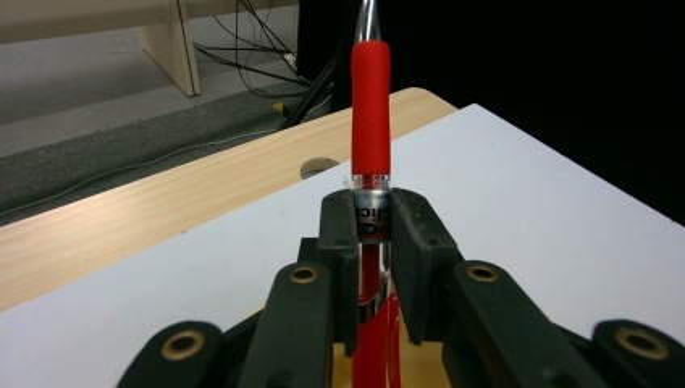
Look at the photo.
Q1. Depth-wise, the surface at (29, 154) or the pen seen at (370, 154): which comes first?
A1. the pen seen at (370, 154)

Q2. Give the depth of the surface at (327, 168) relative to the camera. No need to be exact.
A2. 38 cm

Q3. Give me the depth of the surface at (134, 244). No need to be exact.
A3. 29 cm

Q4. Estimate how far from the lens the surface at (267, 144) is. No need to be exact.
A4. 40 cm

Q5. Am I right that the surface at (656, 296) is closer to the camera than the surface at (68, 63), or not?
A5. yes

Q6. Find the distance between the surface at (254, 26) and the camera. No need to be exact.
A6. 217 cm

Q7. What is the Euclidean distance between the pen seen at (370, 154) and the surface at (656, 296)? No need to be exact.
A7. 34 cm

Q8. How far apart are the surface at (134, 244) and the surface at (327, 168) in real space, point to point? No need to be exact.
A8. 19 cm

